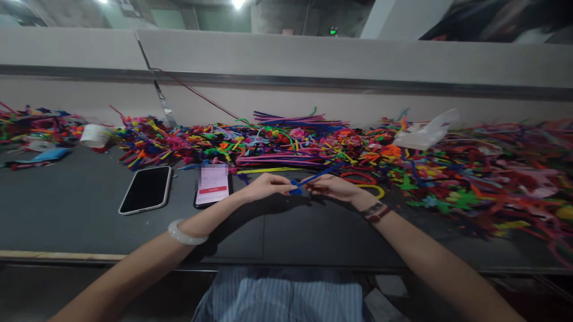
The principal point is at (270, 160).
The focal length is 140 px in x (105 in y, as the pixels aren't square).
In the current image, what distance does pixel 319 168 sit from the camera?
16.87 inches

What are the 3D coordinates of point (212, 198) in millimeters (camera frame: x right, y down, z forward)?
(-130, 114, 315)

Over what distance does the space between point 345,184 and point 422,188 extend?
0.758 ft

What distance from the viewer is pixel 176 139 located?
0.41 metres

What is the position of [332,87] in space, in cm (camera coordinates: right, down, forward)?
(23.7, -37.0, 53.7)

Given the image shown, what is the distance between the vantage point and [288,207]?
320 millimetres

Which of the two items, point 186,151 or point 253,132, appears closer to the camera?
point 186,151

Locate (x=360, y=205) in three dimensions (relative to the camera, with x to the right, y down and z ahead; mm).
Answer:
(180, 119, 282)

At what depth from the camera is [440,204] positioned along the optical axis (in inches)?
12.01

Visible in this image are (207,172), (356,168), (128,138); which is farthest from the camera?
(128,138)

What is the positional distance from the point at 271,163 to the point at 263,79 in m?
0.44

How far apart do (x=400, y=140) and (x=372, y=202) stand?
35.3 cm

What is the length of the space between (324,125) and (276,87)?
28.2cm

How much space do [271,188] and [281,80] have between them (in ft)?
1.77

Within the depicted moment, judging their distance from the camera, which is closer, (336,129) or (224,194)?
(224,194)

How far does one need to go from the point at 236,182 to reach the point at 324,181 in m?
0.22

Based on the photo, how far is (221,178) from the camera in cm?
37.2

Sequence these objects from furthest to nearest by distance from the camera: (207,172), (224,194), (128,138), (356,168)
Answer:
(128,138) → (356,168) → (207,172) → (224,194)

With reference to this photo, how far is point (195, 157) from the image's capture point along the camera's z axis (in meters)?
0.46

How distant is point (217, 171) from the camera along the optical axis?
39.1 centimetres

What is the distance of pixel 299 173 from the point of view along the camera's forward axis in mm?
413

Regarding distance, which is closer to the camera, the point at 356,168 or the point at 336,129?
the point at 356,168

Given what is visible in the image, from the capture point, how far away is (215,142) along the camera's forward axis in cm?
47.8
